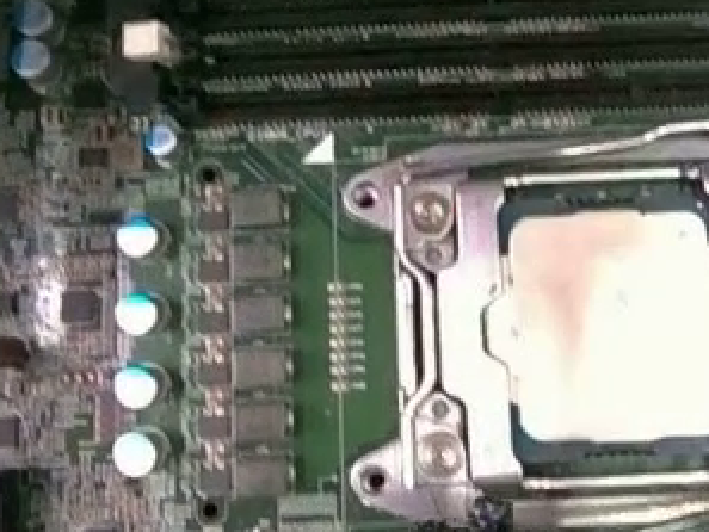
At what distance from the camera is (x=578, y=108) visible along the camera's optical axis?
194 mm

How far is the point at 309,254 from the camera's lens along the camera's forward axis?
19.5cm

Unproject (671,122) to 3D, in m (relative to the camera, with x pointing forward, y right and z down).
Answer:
(0.192, 0.066, -0.030)

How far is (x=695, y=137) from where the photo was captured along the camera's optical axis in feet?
0.623

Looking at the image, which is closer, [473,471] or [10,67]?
[473,471]

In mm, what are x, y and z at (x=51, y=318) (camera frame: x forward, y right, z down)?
(196, -61, 10)

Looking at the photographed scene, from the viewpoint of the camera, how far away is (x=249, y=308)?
0.187 meters

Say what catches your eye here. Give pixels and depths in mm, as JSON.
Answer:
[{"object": "cpu", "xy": [614, 323], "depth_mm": 182}, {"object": "metal-framed socket", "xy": [435, 304], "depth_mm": 188}]

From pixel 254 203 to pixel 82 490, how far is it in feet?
0.216

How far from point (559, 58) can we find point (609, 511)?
0.092m

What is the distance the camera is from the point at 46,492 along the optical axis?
0.192 metres

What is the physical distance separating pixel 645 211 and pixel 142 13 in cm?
10.7

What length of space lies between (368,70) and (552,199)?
0.047 meters

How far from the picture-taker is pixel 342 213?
19.5 cm

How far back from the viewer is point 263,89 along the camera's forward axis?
0.649 feet

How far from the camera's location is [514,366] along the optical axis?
18.3 centimetres
